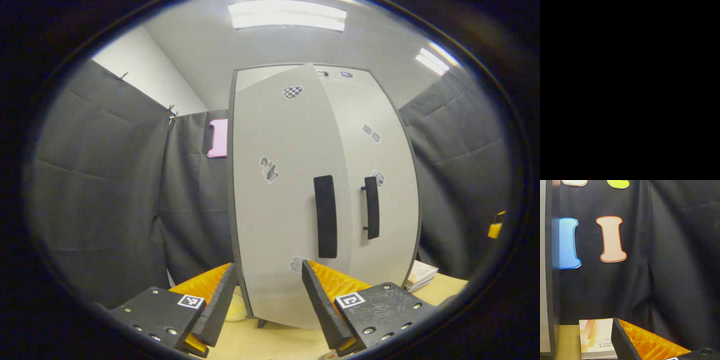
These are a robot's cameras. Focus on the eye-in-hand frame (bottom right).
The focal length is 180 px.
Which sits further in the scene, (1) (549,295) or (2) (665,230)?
(2) (665,230)

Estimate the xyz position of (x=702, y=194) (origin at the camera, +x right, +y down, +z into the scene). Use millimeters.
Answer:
(401, -392, 739)

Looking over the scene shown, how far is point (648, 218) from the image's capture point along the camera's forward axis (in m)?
1.160

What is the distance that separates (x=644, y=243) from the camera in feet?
3.862

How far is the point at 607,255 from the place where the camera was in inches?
41.27

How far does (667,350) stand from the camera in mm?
108

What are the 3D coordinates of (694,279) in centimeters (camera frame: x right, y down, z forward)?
(34.4, 6.3, 86.6)

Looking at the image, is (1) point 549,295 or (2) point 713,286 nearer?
(1) point 549,295

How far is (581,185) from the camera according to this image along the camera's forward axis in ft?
3.060

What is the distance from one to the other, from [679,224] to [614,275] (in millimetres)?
537

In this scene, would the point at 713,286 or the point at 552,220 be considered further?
the point at 713,286

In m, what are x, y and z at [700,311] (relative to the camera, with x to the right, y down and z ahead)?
(0.379, 0.242, 0.816)

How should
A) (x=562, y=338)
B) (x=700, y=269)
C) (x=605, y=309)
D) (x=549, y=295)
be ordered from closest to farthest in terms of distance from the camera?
(x=549, y=295) < (x=562, y=338) < (x=700, y=269) < (x=605, y=309)

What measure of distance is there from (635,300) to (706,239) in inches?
25.96

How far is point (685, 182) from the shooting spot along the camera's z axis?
0.816m

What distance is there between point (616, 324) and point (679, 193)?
0.955 metres

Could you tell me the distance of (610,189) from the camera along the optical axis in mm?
1033

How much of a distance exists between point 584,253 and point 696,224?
658 mm

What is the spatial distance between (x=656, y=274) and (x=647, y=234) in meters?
0.311

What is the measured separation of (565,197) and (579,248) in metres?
0.367

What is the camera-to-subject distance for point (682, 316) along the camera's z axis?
0.917m

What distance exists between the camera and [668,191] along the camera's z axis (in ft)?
3.137

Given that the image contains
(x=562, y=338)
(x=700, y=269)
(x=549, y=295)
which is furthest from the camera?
(x=700, y=269)
